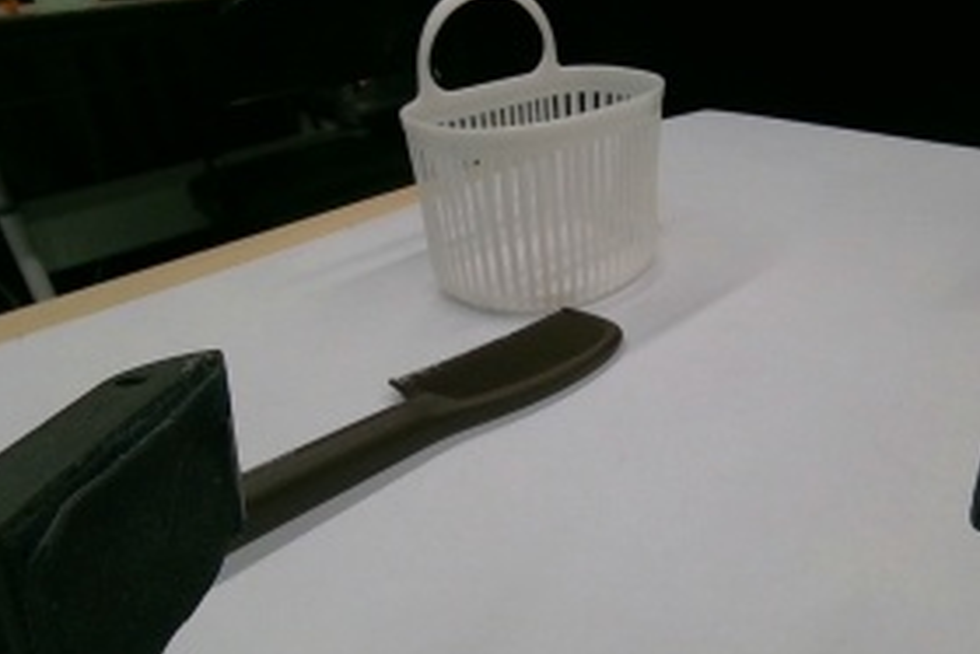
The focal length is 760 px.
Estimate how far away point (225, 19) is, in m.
1.070
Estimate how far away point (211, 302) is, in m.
0.416
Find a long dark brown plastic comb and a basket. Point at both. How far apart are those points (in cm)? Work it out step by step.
Long dark brown plastic comb: pixel (509, 372), depth ≈ 31.9 cm
Basket: pixel (533, 141), depth ≈ 32.4 cm
Gap in the image plane ≈ 9.9 cm
Depth gap = 32.4 − 31.9 = 0.5 cm
Distance = √(gap in the image plane² + depth gap²) = √(9.9² + 0.5²) = 9.9 cm
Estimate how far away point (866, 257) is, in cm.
42.3
